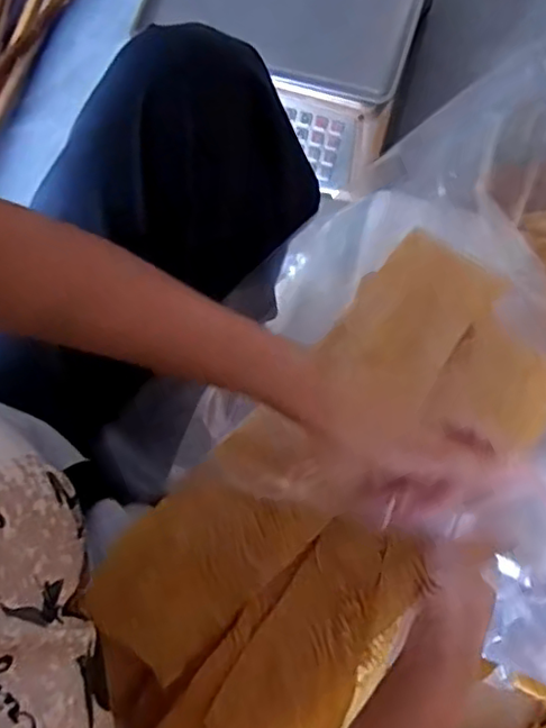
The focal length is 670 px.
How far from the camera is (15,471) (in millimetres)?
286

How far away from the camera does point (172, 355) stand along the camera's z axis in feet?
1.108

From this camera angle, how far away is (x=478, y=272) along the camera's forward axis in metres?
0.473

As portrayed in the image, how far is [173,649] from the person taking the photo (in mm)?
382

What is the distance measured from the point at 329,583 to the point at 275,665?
0.053 metres

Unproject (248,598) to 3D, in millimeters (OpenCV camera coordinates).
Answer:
(-12, 130, 400)

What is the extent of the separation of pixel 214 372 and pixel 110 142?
19.0 centimetres

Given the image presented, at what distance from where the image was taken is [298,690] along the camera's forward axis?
1.308 feet

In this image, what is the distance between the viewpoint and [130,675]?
384 mm

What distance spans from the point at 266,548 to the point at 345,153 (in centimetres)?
54.7

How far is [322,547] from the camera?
1.383ft

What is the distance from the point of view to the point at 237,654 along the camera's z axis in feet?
1.289

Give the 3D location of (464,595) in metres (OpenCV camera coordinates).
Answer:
(0.112, 0.131, 0.400)

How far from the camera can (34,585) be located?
279 millimetres

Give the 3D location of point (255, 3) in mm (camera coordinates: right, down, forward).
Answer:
(-21, -461, 819)
